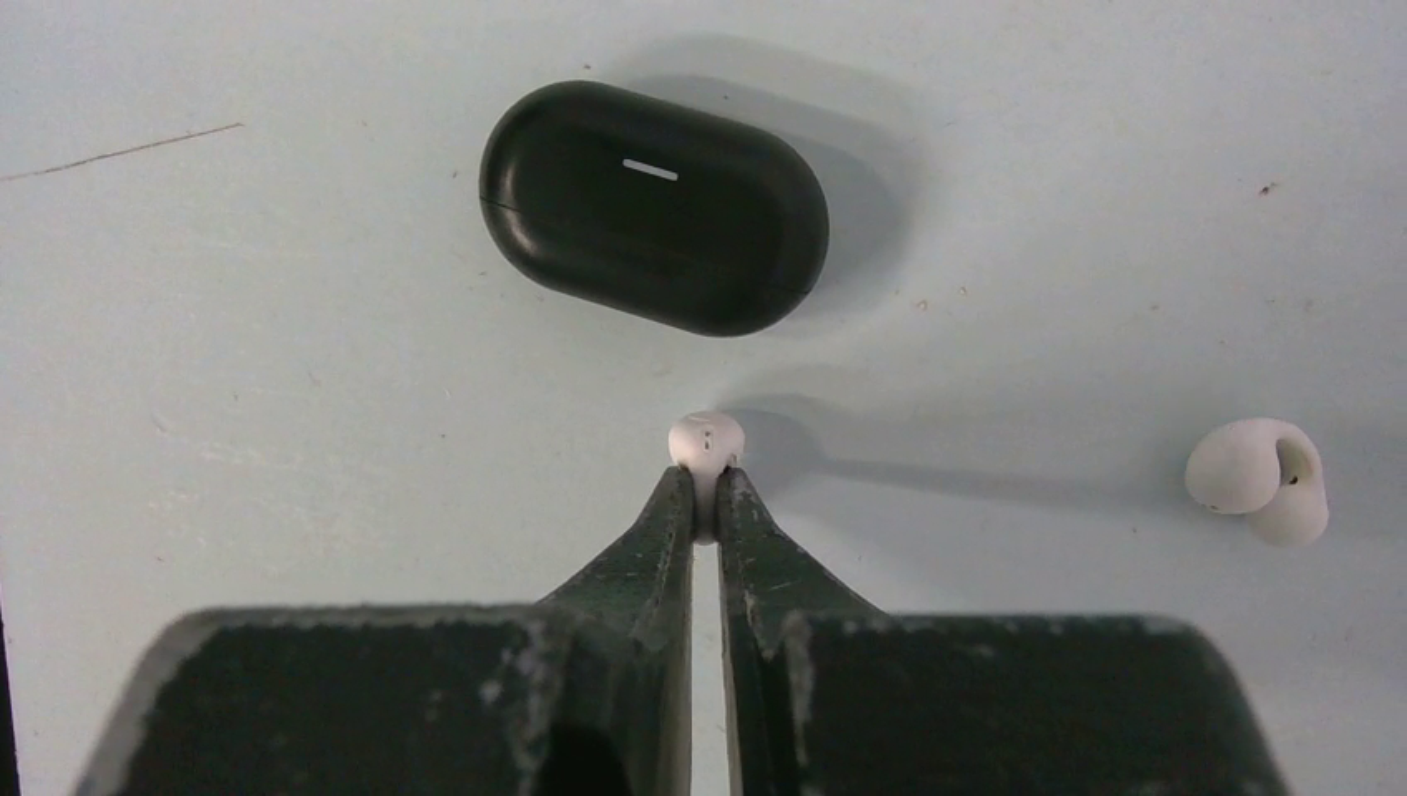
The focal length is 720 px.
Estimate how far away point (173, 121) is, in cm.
15.6
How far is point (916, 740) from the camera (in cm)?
3.1
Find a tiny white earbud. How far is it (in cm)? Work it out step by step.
Location: (1253, 463)
Edge pixels: (1203, 439), (1327, 510)
Size in pixels = sqrt((1327 - 1203)^2 + (510 - 439)^2) = 143 px
Real size ≈ 2.7 cm
Distance from the camera = focal length * real size / size in pixels = 720 * 2.7 / 143 = 13.6 cm
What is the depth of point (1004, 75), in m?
0.134
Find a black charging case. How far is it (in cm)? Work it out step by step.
Location: (652, 203)
Edge pixels: (483, 157), (823, 259)
Size in pixels = sqrt((823 - 483)^2 + (259 - 157)^2) = 355 px
Real size ≈ 6.5 cm
Distance from the camera = focal length * real size / size in pixels = 720 * 6.5 / 355 = 13.2 cm
